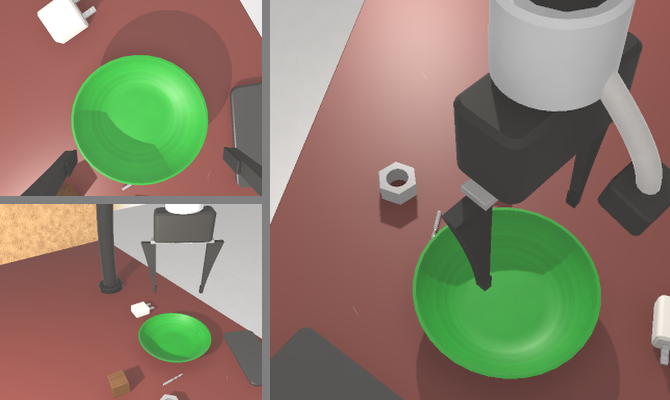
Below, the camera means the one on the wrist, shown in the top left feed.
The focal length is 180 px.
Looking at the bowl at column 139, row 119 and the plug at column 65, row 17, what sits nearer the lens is the plug.
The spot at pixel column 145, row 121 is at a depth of 0.261 m.
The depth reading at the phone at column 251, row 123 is 0.253 m.
